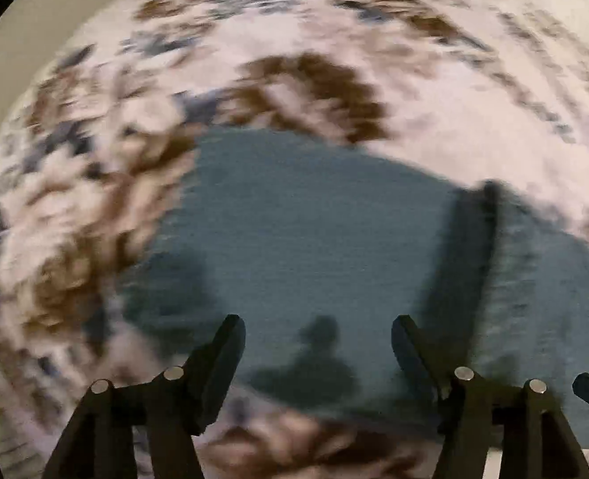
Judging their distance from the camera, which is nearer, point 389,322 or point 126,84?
point 389,322

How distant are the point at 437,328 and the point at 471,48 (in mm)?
378

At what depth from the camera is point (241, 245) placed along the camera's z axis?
17.7cm

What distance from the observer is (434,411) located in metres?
0.06

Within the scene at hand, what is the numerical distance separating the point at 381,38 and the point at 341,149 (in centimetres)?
18.6

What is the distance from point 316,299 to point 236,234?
2.64 inches

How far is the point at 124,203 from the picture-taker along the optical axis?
0.625 feet

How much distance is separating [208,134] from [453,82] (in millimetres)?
258

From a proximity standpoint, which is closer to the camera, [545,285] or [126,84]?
[545,285]

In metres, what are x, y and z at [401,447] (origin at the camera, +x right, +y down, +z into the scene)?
(0.072, 0.146, 0.138)

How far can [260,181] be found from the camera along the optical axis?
0.624 feet

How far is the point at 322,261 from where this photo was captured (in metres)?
0.17

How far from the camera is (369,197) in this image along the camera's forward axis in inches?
7.30

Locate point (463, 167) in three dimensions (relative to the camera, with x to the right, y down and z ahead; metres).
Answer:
(0.143, -0.063, 0.194)

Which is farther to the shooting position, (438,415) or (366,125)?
(366,125)

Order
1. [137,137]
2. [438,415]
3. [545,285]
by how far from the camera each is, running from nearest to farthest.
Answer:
[438,415], [545,285], [137,137]

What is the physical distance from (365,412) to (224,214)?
0.16 metres

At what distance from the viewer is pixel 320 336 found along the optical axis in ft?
0.53

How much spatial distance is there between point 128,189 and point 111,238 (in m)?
0.04

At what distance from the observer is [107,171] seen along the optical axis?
0.655ft

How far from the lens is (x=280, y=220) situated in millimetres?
182

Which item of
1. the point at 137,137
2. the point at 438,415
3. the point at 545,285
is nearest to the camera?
the point at 438,415

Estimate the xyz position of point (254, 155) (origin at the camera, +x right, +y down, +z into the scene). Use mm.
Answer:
(-30, -63, 197)
